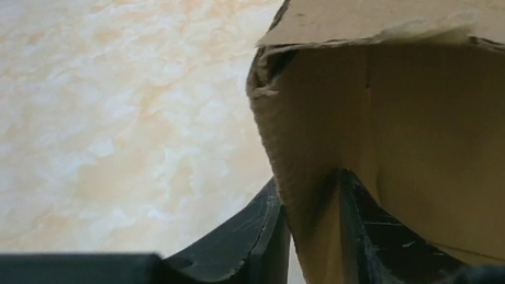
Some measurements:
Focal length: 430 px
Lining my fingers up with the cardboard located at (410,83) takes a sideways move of 34 mm to the right.
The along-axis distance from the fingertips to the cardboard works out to 31 mm.
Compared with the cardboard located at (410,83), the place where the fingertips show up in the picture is lower.
